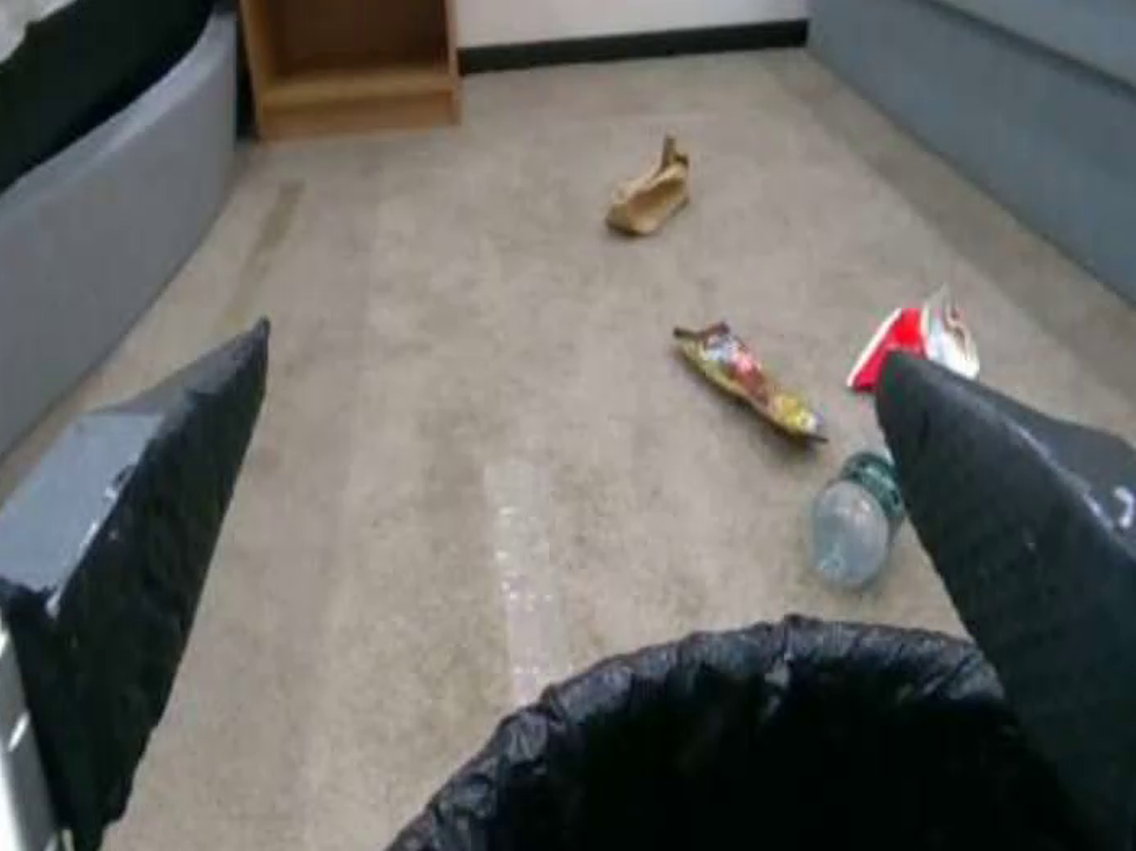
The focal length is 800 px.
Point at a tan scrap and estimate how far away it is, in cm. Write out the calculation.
Location: (651, 193)
Edge pixels: (620, 234), (688, 155)
Span in the image = √((688 − 620)² + (234 − 155)²) = 104 px
Physical span ≈ 16.0 cm
Distance from the camera = focal length × physical span ÷ span in the image = 800 × 16.0 ÷ 104 = 123.1 cm
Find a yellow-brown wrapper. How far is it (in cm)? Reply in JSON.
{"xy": [748, 382], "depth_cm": 85.0}
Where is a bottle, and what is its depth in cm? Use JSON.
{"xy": [856, 524], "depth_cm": 60.6}
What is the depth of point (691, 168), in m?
1.339
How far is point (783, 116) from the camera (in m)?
1.513
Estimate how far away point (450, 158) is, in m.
1.441
